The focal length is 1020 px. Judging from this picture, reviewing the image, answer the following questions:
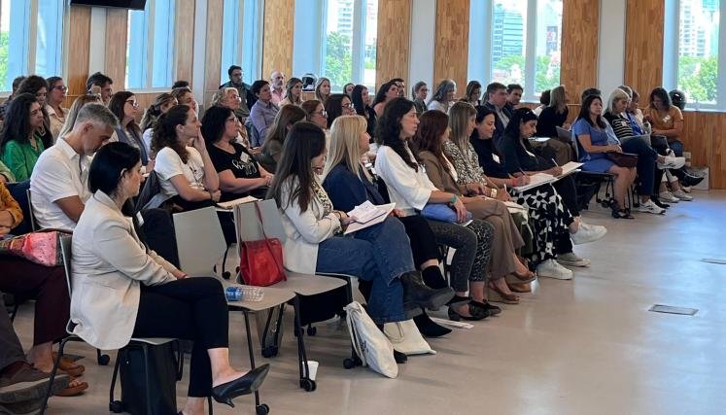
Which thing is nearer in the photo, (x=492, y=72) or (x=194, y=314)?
(x=194, y=314)

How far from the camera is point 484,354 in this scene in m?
5.16

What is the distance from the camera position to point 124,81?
1170 cm

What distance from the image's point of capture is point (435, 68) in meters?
15.7

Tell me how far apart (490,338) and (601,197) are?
23.2 feet

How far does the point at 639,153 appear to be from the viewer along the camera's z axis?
11.2m

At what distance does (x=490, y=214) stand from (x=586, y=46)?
375 inches

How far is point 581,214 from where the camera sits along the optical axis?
10.8 m

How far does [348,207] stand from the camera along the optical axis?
5301 millimetres

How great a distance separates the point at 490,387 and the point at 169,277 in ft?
5.19

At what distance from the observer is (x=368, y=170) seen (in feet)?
21.0

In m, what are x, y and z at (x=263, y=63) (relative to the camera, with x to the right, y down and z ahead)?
(-1.55, -2.25, 16.00)

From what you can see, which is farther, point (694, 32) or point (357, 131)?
point (694, 32)

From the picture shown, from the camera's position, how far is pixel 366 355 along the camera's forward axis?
4.74m

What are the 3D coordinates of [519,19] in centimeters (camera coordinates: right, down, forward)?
(240, -288, 1573)

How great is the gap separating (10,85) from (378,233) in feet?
20.1

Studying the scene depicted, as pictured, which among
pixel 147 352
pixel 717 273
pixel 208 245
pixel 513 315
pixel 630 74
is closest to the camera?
pixel 147 352

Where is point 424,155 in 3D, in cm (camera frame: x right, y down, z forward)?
(37, -32, 623)

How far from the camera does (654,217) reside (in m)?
10.7

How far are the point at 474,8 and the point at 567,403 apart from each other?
39.8 ft

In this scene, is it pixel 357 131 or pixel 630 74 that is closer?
pixel 357 131

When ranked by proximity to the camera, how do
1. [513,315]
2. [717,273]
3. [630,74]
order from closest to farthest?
[513,315] < [717,273] < [630,74]

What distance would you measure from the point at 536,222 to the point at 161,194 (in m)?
2.78
